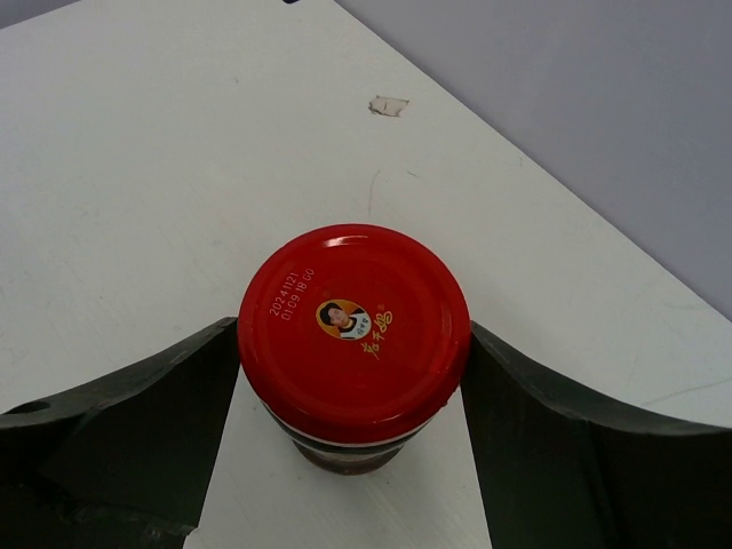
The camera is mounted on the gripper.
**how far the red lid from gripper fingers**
about 2.9 cm

